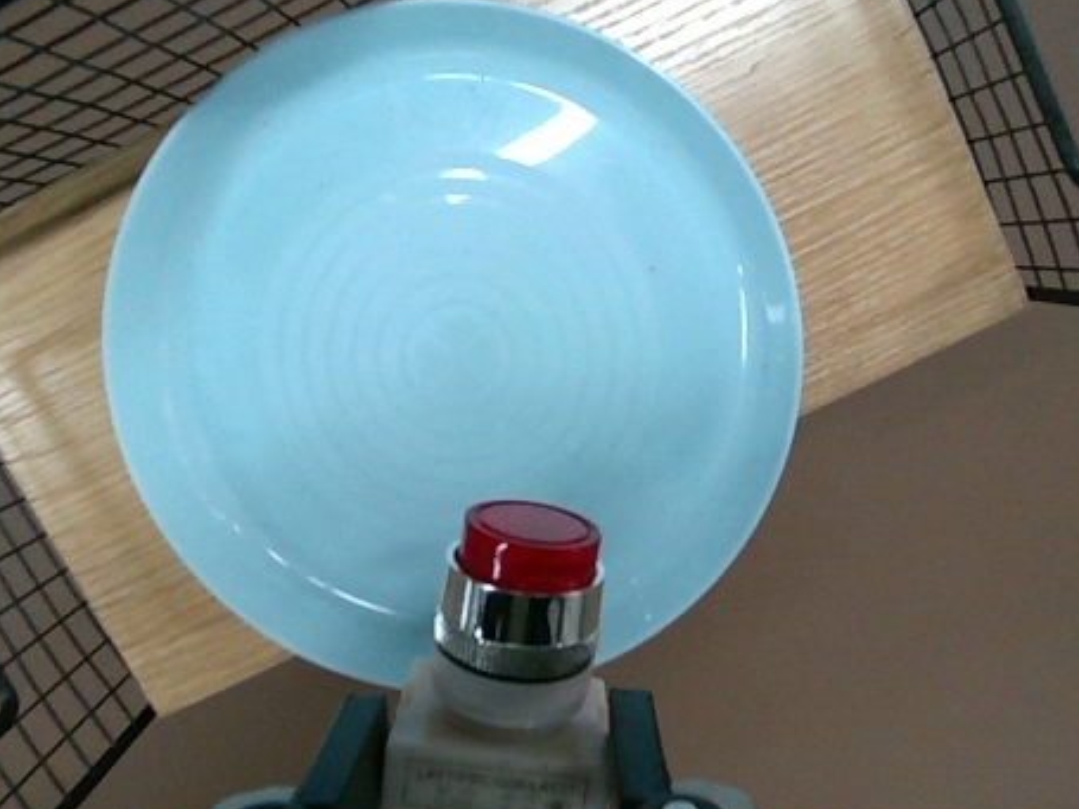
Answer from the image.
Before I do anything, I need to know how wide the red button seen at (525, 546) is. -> Approximately 2.1 cm.
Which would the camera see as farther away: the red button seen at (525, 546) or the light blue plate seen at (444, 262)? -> Probably the light blue plate.
